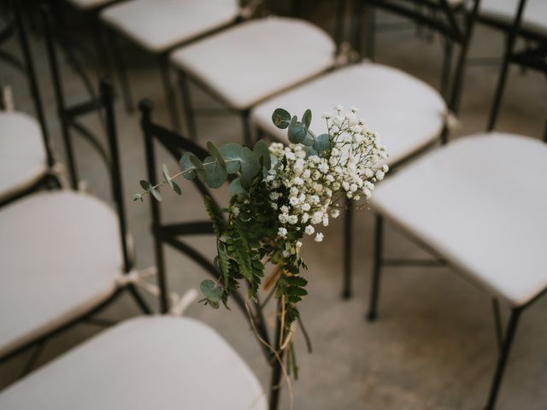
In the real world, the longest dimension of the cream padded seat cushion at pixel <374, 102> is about 40.3 cm.
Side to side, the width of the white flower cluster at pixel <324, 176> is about 11.7 cm.
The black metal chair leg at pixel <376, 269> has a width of 1.8 cm.
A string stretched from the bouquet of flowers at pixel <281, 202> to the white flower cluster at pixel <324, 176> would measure 6.3 cm.
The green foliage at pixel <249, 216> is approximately 18.0 cm in width.
